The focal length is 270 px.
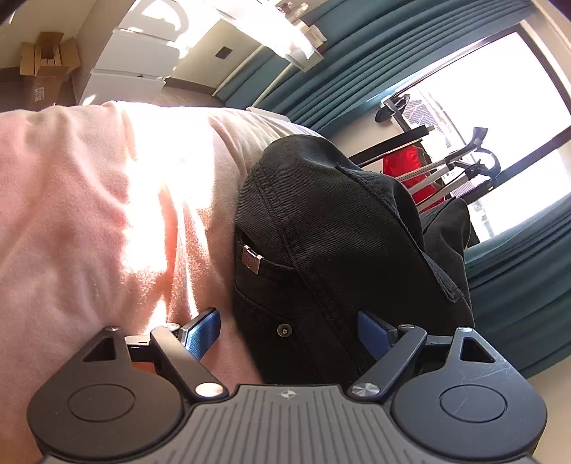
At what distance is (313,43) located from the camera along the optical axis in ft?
4.131

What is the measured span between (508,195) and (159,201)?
6.559 feet

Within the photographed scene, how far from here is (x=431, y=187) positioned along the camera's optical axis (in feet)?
3.806

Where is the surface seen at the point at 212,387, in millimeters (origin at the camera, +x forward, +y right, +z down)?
(62, -20, 36)

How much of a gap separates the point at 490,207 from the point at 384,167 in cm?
92.9

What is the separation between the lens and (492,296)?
138.5 cm

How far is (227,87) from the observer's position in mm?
1667

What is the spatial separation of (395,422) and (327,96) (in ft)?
5.863

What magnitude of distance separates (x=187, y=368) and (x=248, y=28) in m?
1.257

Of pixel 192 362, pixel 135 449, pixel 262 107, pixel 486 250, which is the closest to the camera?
pixel 135 449

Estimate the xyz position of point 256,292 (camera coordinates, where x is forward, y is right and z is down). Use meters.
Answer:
(0.177, -0.022, 0.029)

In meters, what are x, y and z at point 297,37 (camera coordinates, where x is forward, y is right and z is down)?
(1.054, 0.041, -1.083)

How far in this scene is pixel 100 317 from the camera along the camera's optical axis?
0.099 metres

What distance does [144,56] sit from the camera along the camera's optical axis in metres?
0.669

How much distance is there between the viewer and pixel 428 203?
983 millimetres

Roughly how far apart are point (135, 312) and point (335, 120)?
1.669 meters

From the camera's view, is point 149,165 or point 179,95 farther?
point 179,95

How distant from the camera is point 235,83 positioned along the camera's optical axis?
1.656 metres

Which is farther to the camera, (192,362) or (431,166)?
(431,166)

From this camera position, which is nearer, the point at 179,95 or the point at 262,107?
the point at 179,95

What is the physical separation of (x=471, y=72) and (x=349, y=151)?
3.832 ft

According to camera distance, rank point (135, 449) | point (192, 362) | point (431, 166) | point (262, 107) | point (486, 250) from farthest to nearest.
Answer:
point (262, 107), point (486, 250), point (431, 166), point (192, 362), point (135, 449)

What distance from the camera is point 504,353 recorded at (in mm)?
1426
